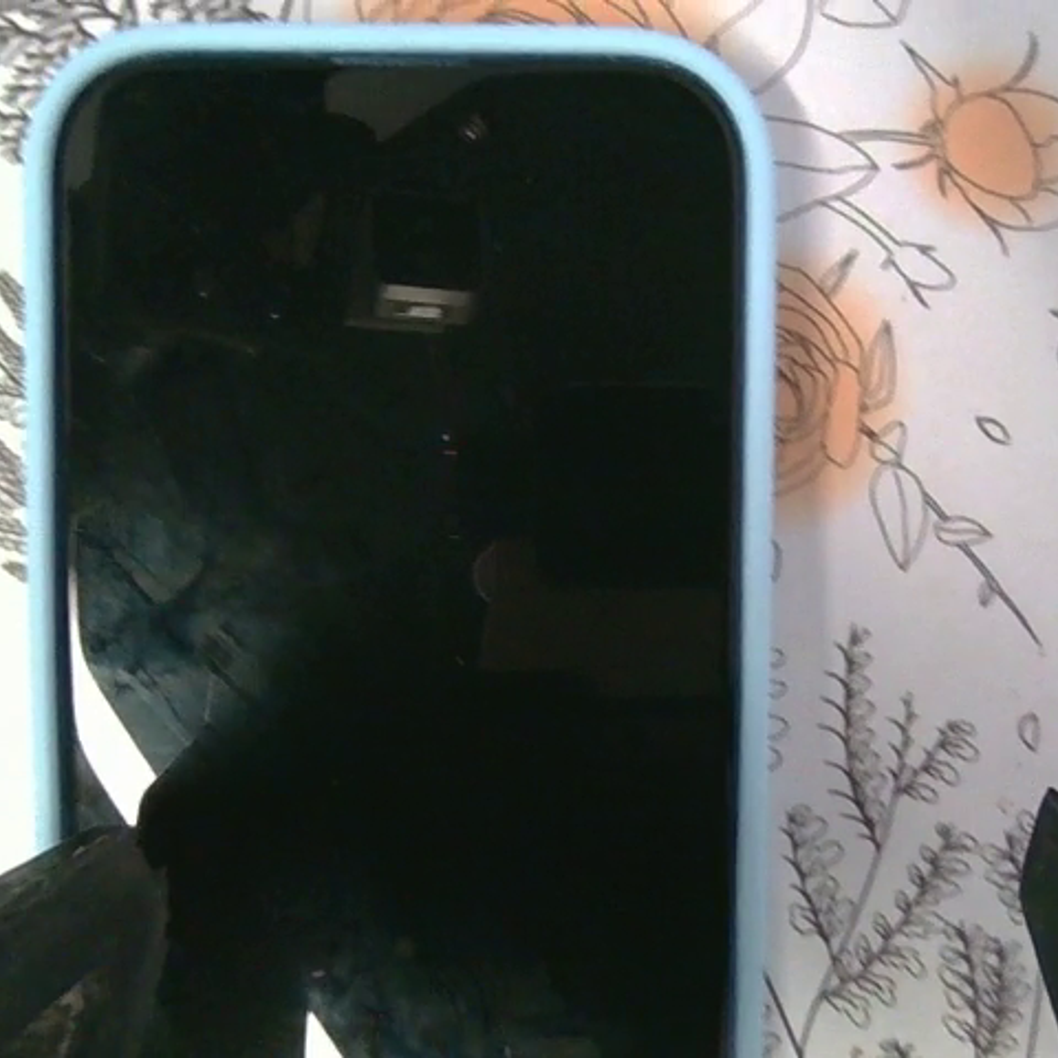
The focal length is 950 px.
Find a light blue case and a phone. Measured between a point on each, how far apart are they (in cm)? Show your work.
Light blue case: at (400, 45), depth ≈ 9.3 cm
Phone: at (400, 254), depth ≈ 9.7 cm
Offset across the image ≈ 2.0 cm
Depth offset = 9.7 - 9.3 = 0.4 cm
Total distance = sqrt(offset across the image^2 + depth offset^2) = sqrt(2.0^2 + 0.4^2) = 2.0 cm
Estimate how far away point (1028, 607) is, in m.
0.11
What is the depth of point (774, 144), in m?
0.11
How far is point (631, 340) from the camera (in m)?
0.10
